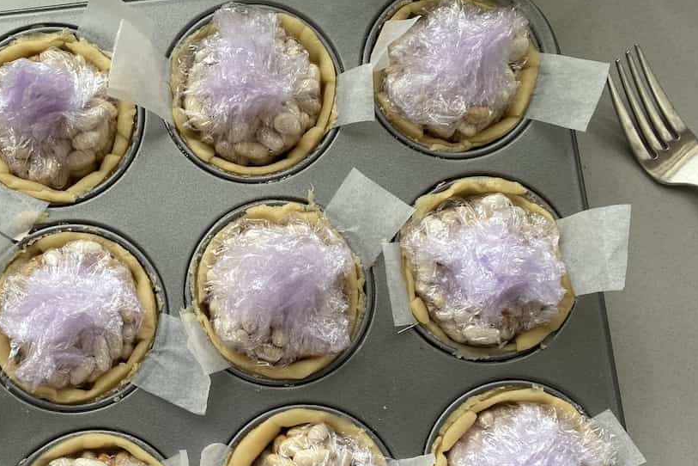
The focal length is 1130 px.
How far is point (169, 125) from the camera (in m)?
0.469
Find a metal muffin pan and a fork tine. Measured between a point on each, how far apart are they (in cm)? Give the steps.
Metal muffin pan: at (167, 240), depth ≈ 46.5 cm
Fork tine: at (638, 113), depth ≈ 49.1 cm
Gap across the image ≈ 21.2 cm
Depth gap = 49.1 − 46.5 = 2.6 cm
Total distance = √(gap across the image² + depth gap²) = √(21.2² + 2.6²) = 21.4 cm
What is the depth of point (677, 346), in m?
0.491
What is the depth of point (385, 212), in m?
0.462
